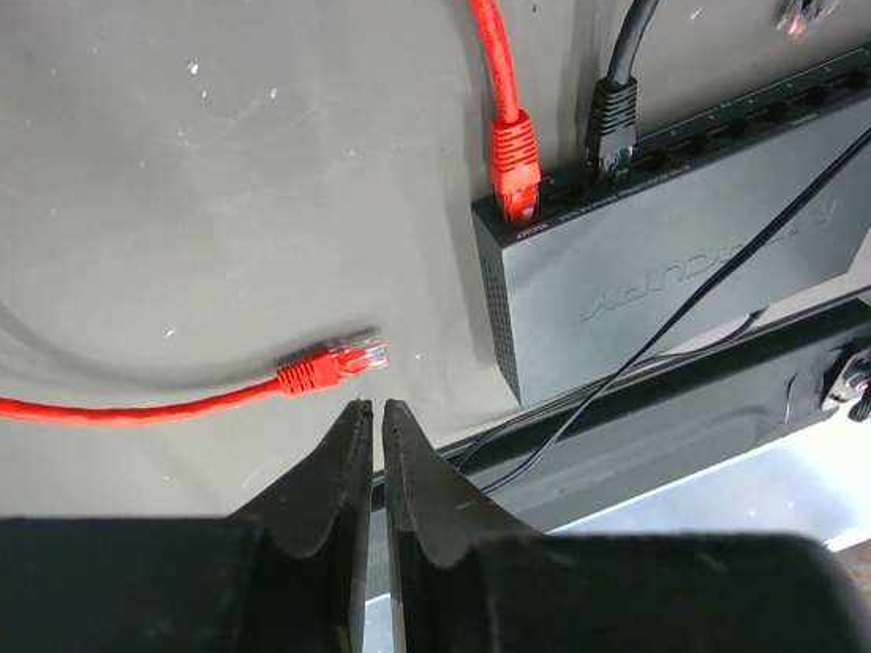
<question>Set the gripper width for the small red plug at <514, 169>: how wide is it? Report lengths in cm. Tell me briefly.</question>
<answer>The estimated width of the small red plug at <514, 169> is 1.5 cm.</answer>
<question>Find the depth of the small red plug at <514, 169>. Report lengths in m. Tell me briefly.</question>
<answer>The z-distance from the camera to the small red plug at <514, 169> is 0.191 m.</answer>
